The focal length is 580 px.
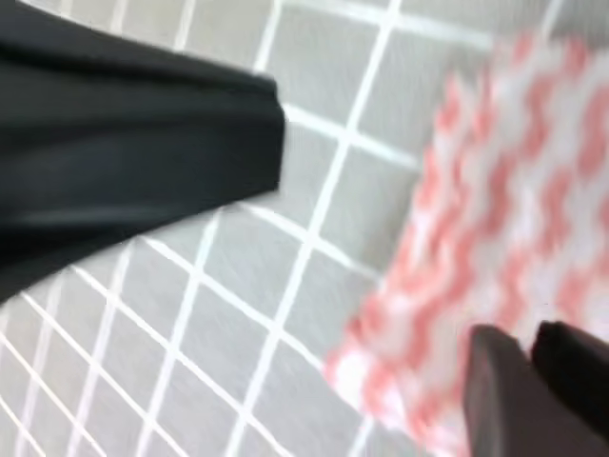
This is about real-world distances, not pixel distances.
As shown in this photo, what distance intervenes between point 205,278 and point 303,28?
0.345ft

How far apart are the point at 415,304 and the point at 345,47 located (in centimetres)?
8.6

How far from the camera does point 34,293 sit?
0.33 meters

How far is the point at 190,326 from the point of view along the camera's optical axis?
24.8cm

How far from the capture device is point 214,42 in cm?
23.0

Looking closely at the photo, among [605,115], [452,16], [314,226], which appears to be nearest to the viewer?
[605,115]

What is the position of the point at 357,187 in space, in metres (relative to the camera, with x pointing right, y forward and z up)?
(0.021, 0.190, 0.019)

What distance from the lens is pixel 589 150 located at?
0.474 ft

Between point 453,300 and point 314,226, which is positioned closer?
point 453,300

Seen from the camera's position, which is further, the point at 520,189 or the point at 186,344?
the point at 186,344

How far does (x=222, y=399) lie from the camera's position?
237 mm

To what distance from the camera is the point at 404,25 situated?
0.18 metres

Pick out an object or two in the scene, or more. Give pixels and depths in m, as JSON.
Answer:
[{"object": "striped towel", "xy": [495, 218], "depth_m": 0.160}]

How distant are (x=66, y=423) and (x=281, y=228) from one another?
19.0cm

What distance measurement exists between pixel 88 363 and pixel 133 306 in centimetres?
5.2

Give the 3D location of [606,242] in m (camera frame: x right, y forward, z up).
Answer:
(0.076, 0.143, 0.001)

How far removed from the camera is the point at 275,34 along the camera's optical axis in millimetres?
210

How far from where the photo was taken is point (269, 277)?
217 mm
